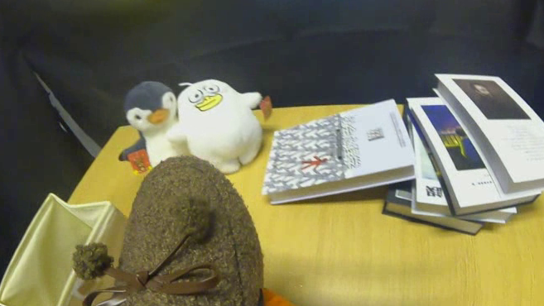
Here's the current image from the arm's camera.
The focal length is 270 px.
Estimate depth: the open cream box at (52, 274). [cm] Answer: 31.7 cm
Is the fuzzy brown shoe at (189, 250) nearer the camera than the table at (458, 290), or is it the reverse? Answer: the fuzzy brown shoe
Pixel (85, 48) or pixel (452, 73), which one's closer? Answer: pixel (452, 73)
